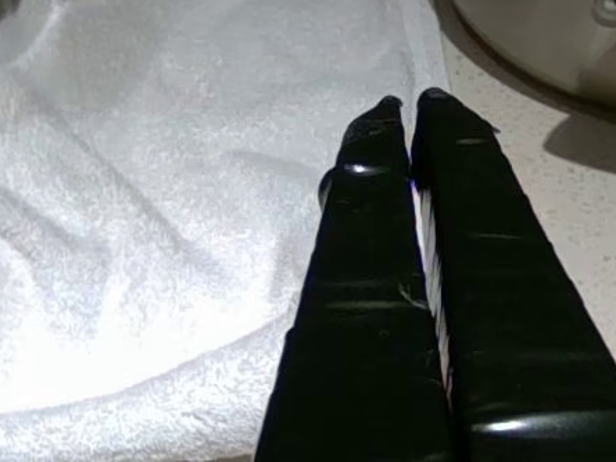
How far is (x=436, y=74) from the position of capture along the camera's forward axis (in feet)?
1.55

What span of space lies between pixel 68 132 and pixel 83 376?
0.418ft

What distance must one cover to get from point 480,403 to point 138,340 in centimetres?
28.0

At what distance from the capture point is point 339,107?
17.42 inches

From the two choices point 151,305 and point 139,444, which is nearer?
point 139,444

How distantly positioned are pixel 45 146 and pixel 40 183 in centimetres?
2.1

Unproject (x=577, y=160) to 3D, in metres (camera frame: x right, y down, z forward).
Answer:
(0.136, -0.036, 0.445)

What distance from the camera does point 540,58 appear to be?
1.482 ft

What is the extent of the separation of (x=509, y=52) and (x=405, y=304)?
403mm

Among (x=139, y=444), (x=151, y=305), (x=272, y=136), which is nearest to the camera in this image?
(x=139, y=444)

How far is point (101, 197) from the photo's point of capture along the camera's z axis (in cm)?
38.9

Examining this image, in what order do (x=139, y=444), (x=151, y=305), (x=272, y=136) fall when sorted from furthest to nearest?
(x=272, y=136), (x=151, y=305), (x=139, y=444)

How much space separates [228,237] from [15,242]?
0.281 feet

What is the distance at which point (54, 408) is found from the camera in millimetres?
322

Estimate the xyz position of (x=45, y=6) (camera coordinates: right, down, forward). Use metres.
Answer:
(-0.136, -0.116, 0.461)

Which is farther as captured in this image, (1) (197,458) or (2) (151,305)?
(2) (151,305)

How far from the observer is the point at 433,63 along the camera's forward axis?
480 millimetres

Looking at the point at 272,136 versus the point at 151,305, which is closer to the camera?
the point at 151,305

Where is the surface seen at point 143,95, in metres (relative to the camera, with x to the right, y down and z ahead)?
(-0.080, -0.066, 0.436)

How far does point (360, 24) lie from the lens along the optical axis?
19.49 inches

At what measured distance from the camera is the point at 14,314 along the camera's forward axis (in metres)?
0.35

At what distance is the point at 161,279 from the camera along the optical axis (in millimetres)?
364

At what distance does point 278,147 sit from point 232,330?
0.346 feet
